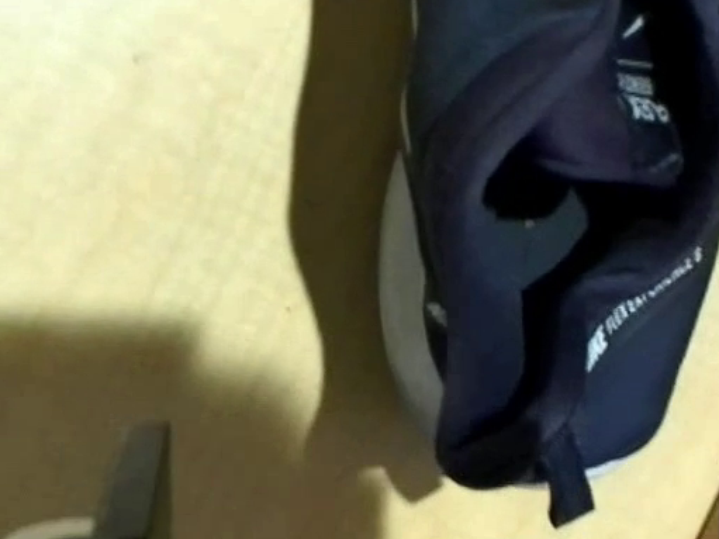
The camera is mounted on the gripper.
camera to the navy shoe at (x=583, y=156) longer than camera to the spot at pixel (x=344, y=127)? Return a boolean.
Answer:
false
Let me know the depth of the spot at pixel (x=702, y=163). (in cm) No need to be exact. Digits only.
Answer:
21
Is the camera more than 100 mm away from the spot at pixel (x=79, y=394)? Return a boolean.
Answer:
true
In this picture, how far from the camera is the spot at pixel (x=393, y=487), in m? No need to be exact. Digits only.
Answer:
0.32
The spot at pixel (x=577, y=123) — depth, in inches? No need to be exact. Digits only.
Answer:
8
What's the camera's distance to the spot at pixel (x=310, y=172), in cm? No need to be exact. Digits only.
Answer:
27
